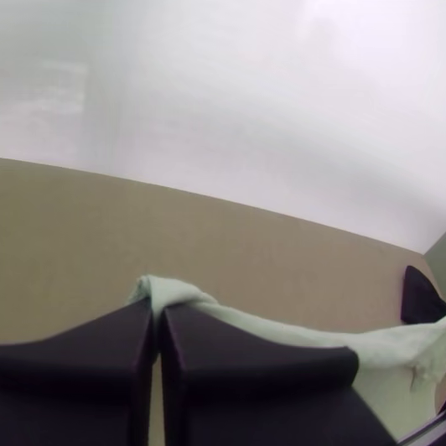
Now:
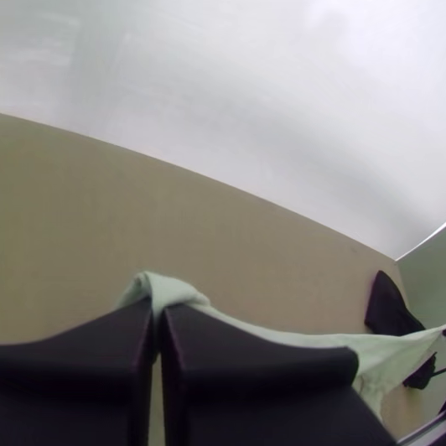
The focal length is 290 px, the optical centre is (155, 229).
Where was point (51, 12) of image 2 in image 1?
[57, 59]
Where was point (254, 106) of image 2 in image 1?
[262, 125]
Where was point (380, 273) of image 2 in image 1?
[409, 268]
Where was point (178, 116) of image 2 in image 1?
[192, 145]
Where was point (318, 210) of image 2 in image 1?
[340, 217]
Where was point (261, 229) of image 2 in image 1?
[286, 243]
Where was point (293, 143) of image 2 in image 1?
[306, 155]
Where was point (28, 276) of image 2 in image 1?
[67, 311]
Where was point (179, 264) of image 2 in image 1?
[213, 286]
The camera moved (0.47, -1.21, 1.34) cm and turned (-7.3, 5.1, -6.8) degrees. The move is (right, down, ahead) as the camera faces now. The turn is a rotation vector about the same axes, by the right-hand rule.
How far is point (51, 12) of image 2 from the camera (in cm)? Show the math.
Match in image 1: (57, 59)
Lens distortion: too large to triangulate
Estimated depth ≈ 37.3 cm
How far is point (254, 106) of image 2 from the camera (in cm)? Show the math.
Match in image 1: (262, 125)
Lens distortion: too large to triangulate
Estimated depth ≈ 50.9 cm
